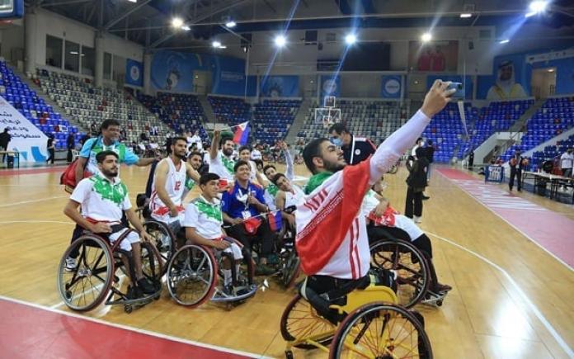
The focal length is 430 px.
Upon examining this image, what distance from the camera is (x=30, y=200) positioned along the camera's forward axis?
734 cm

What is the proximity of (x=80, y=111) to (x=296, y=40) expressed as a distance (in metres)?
14.1

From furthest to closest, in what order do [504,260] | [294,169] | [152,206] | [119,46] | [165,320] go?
[119,46] > [294,169] > [504,260] > [152,206] > [165,320]

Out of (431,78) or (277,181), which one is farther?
(431,78)

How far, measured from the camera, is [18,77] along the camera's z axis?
17.2 m

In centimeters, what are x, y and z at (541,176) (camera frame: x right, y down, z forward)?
(663, -9, 1123)

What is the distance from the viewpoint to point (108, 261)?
2805 millimetres

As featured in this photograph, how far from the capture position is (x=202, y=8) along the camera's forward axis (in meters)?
22.1

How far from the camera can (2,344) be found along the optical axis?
2.40 metres

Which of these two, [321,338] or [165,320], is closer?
[321,338]

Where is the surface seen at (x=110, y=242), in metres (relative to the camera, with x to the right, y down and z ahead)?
(-1.24, 0.44, 3.01)

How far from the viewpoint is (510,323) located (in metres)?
3.04

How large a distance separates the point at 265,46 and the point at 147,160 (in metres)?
25.5

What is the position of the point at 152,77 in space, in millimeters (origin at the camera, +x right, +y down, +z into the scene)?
(-8050, -6105, 25734)

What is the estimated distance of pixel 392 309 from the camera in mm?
1833

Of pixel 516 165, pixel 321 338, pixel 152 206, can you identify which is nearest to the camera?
pixel 321 338

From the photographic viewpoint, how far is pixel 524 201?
382 inches

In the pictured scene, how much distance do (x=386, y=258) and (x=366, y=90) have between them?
2525cm

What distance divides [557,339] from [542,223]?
4.97 meters

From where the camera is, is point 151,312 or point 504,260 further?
point 504,260

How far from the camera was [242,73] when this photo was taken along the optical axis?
2917 centimetres

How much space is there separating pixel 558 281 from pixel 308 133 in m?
22.2

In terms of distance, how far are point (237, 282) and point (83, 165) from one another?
5.90 ft
